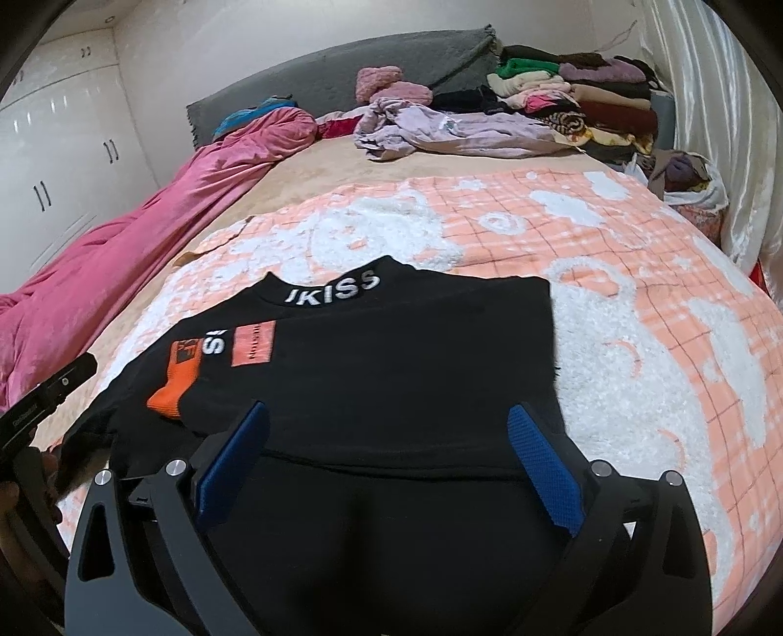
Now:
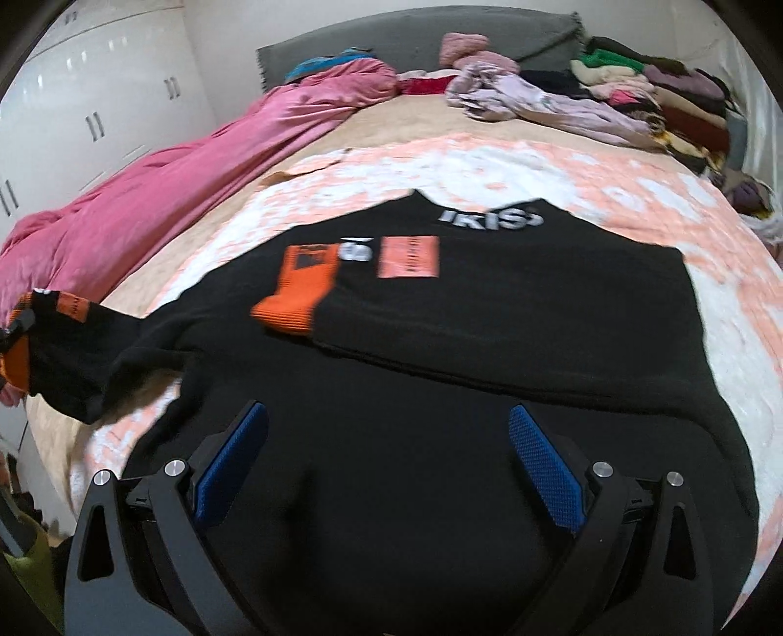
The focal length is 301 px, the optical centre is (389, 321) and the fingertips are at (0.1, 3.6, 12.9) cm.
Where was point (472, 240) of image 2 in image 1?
[306, 319]
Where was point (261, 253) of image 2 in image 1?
[159, 347]
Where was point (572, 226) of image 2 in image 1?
[409, 280]
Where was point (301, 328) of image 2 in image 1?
[176, 415]
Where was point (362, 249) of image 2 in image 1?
[218, 342]
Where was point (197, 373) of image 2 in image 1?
[119, 451]
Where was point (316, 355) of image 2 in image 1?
[189, 435]
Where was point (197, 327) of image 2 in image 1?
[116, 415]
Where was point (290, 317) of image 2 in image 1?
[169, 407]
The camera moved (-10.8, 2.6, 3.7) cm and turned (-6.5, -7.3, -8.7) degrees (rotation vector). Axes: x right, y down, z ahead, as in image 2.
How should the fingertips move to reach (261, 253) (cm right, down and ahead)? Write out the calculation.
In image 1: (159, 347)
Lens distortion: too large to triangulate
Depth by eye: about 27.2 cm
Right of the camera: about -12.6 cm
Down from the camera: about -6.8 cm
Offset = (right, down, depth) - fingertips = (-12.6, -6.8, 27.2) - (0.1, 3.6, 12.9) = (-12.7, -10.4, 14.3) cm
Is that point where the fingertips would close? no
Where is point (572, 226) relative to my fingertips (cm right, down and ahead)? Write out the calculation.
In image 1: (409, 280)
Lens distortion: too large to triangulate
Depth by eye: about 22.9 cm
Right of the camera: about 16.8 cm
Down from the camera: about -8.7 cm
Offset = (right, down, depth) - fingertips = (16.8, -8.7, 22.9) - (0.1, 3.6, 12.9) = (16.7, -12.3, 10.0) cm
Is that point where the fingertips would close? no
